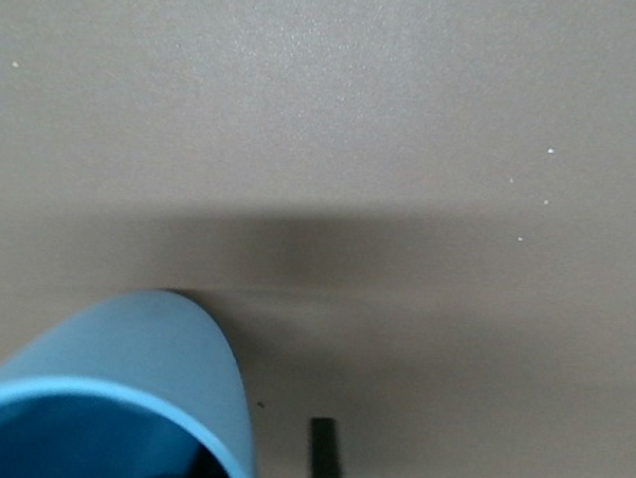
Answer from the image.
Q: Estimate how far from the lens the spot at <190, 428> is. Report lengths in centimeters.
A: approx. 12.4 cm
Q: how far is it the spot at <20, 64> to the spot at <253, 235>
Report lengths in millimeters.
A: approx. 101 mm
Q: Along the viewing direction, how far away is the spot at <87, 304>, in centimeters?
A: approx. 20.9 cm
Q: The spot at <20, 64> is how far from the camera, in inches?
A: approx. 7.5 in
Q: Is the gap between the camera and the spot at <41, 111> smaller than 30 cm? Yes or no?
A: yes
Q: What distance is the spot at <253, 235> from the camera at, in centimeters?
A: approx. 20.5 cm
